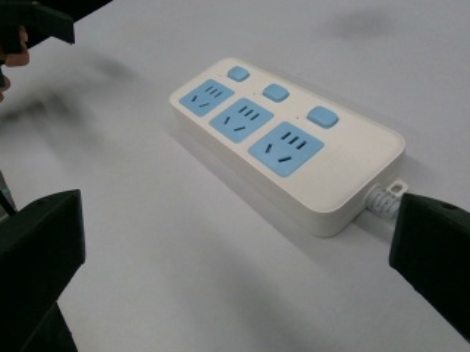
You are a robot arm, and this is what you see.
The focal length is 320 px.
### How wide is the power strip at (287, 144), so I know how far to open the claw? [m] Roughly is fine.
Looks like 0.07m.

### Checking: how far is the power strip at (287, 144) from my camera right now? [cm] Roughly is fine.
19cm or so.

